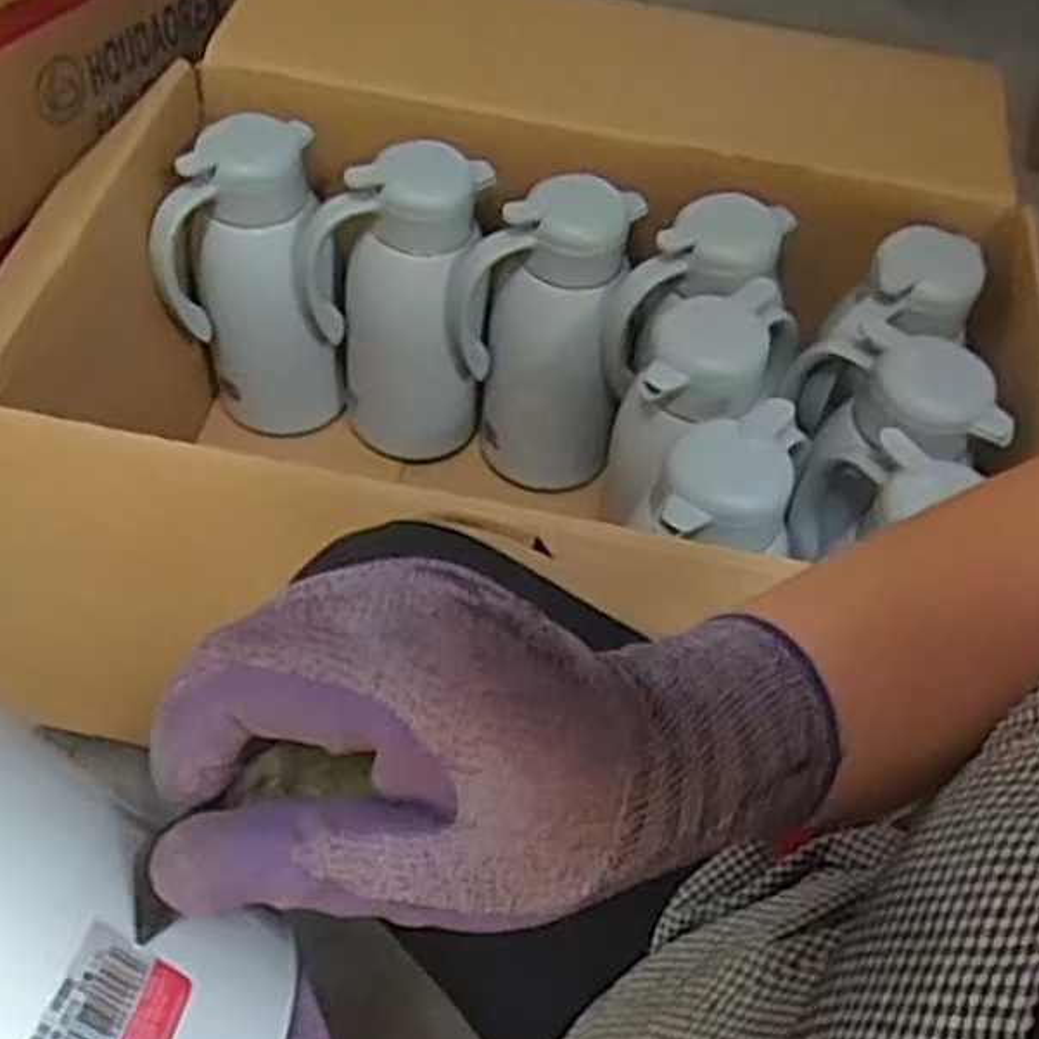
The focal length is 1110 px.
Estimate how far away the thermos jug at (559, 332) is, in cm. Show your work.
Opposite edges: (572, 173), (519, 488)
Physical span: about 29.6 cm
Span in pixels = sqrt((572 - 519)^2 + (488 - 173)^2) = 319 px
Distance = focal length * physical span / span in pixels = 1110 * 29.6 / 319 = 103.0 cm
